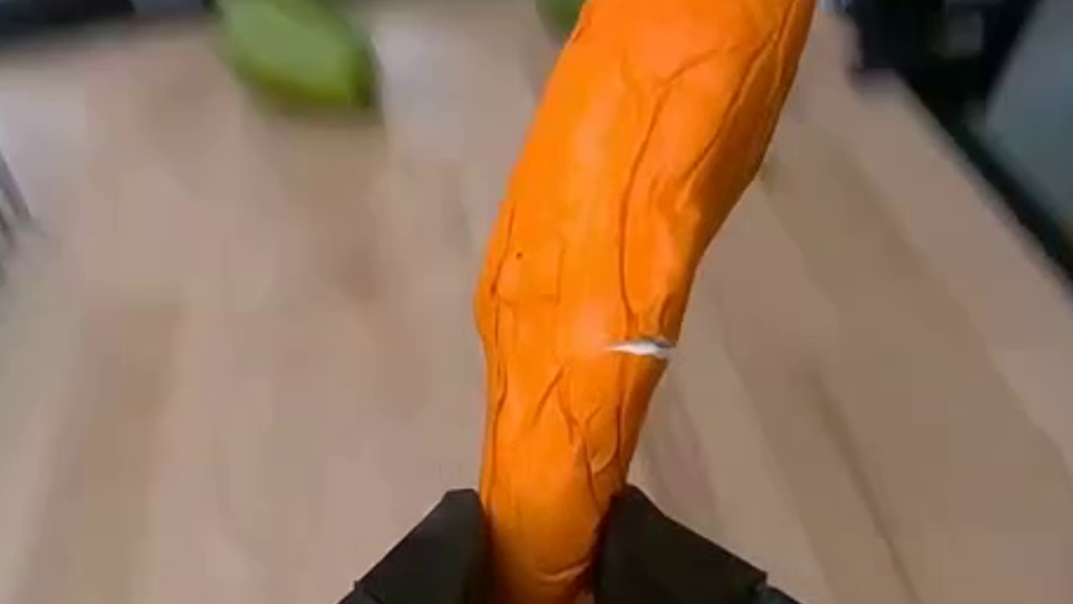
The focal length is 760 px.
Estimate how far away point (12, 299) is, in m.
0.367
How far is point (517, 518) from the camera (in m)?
0.096
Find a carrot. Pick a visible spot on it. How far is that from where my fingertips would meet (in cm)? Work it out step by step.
Where the fingertips would meet: at (536, 537), depth ≈ 11.0 cm
Carrot: at (665, 90), depth ≈ 9.3 cm
Forward = object depth - fingertip depth = 9.3 - 11.0 = -1.7 cm
Right of the fingertips ≈ 1.4 cm
Down from the fingertips ≈ -5.7 cm
Total distance = √(forward² + right² + down²) = √((-1.7)² + 1.4² + (-5.7)²) = 6.1 cm
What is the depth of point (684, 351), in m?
0.297
